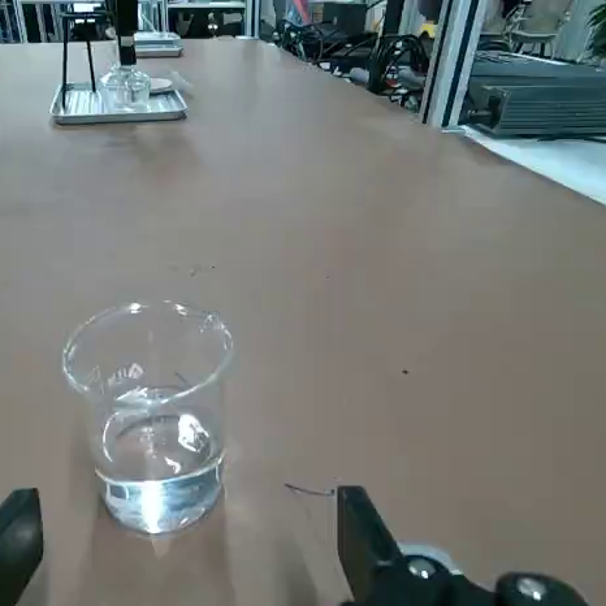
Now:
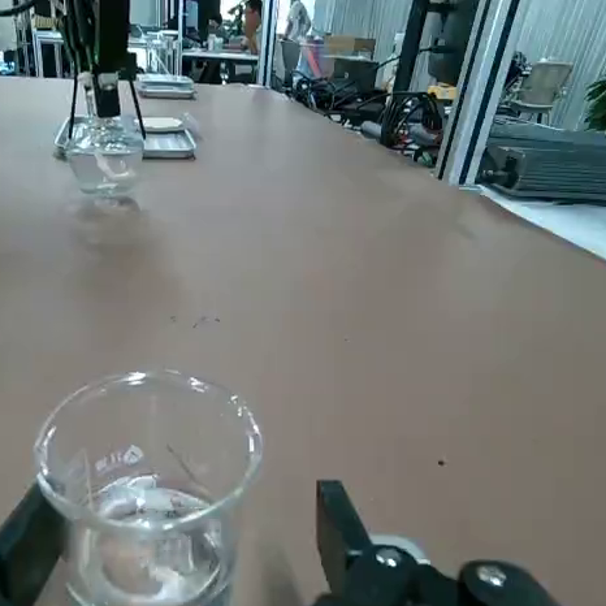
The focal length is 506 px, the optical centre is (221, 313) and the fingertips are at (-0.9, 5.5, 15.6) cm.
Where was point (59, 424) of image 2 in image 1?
[79, 343]
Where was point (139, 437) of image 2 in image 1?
[141, 358]
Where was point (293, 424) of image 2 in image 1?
[279, 351]
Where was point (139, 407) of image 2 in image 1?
[139, 334]
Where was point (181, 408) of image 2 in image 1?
[172, 333]
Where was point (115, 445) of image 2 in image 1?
[121, 363]
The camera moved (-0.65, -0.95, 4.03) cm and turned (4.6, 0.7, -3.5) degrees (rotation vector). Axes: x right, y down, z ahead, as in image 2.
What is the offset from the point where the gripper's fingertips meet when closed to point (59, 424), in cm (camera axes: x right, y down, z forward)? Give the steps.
Same point in image 1: (79, 343)
Lens distortion: small
With the camera's turn undone = (79, 343) rotated by (-4.6, -0.7, 3.5) degrees = (68, 375)
Shift in y = 375 - 424 = -49 px
Pixels from centre = 375 - 313 = 62 px
Depth = (focal length · move down - pixels from centre · move ahead) / shift = (506 · (-0.95) - 62 · 4.03) / (-49) = (-480.7 - 249.86) / (-49) = -730.56 / (-49) = 14.9 cm
Right of the camera = (x - centre x) · depth / focal length = (59 - 221) · 14.9 / 506 = -4.8 cm
Down from the camera = (y - centre y) · depth / focal length = (424 - 313) · 14.9 / 506 = 3.3 cm
Offset = (right, down, depth) - fingertips = (-4.8, 3.3, 14.9) - (-0.9, 5.5, 15.6) = (-3.9, -2.2, -0.7) cm
Would closing now pinch that exact spot? no
